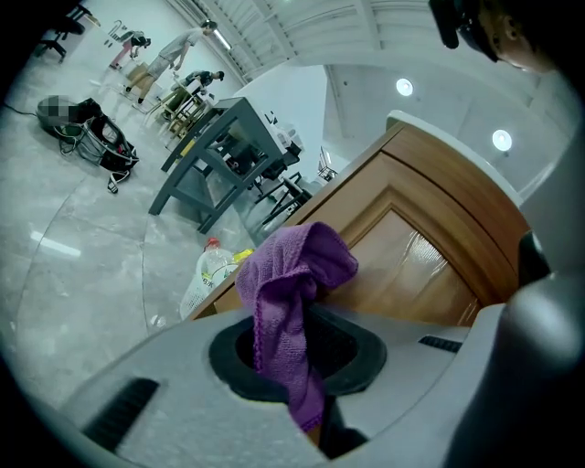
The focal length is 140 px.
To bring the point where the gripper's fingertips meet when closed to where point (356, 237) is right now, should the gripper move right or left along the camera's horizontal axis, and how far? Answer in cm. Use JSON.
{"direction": "right", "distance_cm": 5.2}

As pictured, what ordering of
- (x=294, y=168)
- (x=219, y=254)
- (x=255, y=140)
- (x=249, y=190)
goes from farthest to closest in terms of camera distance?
(x=294, y=168)
(x=249, y=190)
(x=255, y=140)
(x=219, y=254)

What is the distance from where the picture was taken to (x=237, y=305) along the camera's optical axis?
0.455 ft

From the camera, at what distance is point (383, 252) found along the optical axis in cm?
10.8

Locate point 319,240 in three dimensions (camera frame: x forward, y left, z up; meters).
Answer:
(0.101, -0.021, -0.008)

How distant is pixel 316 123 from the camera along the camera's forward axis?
11.595 feet

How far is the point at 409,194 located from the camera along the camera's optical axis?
106mm

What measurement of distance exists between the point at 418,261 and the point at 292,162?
2.485 meters

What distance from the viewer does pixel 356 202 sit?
0.412 feet

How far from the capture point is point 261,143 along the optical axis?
0.661m

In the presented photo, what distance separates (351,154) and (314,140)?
2961mm

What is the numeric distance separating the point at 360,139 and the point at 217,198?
7.304 meters

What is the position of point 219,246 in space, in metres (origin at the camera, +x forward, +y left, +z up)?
(0.428, 0.240, -0.054)

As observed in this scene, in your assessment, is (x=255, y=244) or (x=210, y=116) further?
(x=210, y=116)

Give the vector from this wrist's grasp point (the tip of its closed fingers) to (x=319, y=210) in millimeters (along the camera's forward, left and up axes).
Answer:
(28, -20, 73)

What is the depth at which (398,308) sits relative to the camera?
0.089 m

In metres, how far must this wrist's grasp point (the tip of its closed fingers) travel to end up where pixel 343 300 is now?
0.040

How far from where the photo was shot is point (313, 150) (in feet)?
14.060

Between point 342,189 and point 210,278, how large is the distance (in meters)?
0.391

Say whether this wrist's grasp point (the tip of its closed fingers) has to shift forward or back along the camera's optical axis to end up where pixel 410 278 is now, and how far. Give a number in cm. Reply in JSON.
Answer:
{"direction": "back", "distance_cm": 1.8}

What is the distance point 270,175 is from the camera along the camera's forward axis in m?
2.016

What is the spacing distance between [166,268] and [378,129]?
7.127 m

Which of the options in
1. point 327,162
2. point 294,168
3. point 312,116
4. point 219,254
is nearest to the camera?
point 219,254

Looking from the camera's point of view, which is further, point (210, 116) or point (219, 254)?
point (210, 116)

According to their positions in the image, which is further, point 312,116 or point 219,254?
point 312,116

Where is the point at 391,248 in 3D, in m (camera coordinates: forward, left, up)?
(0.106, -0.088, -0.016)

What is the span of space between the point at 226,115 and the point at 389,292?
0.772 metres
